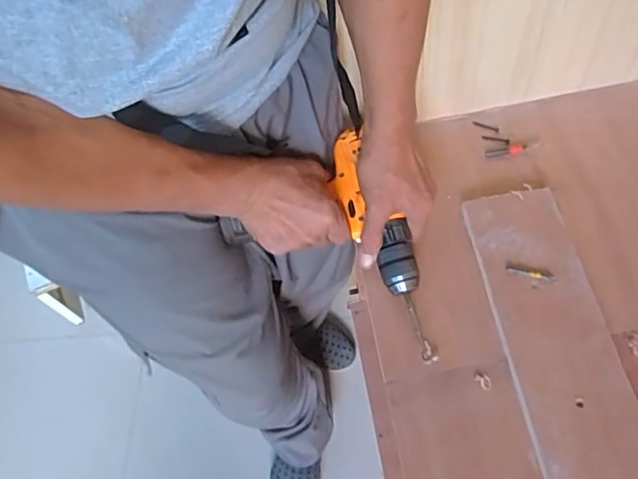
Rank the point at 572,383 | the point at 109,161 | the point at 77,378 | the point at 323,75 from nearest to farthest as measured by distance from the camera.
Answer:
the point at 109,161 < the point at 572,383 < the point at 323,75 < the point at 77,378

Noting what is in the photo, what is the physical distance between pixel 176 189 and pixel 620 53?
0.559m

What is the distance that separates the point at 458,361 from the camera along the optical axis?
0.543m

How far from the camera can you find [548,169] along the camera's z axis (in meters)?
0.633

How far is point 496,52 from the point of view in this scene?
2.012 ft

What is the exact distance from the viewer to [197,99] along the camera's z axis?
415 mm

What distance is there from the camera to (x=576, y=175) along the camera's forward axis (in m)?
0.633

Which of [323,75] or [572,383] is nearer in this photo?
[572,383]

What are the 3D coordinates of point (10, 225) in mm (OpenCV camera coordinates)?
(-281, -14, 521)

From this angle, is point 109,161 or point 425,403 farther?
point 425,403

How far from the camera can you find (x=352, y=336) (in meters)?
1.234

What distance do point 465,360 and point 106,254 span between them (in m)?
0.358

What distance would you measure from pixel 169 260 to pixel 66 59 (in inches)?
9.46

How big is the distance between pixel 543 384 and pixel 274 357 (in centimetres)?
32.4

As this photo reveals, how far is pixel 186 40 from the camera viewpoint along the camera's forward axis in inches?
13.74

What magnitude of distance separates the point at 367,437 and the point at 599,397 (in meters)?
0.725

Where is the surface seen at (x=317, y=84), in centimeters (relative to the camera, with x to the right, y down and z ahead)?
(0.0, -15.9, 54.9)

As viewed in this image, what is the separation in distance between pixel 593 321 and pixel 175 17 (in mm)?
463

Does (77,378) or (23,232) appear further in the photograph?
(77,378)

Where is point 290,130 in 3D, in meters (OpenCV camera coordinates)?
(-0.027, -0.114, 0.563)

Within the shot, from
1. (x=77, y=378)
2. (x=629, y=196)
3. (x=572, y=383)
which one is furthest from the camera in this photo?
(x=77, y=378)

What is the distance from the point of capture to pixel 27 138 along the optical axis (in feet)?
1.221

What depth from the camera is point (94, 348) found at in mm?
1586
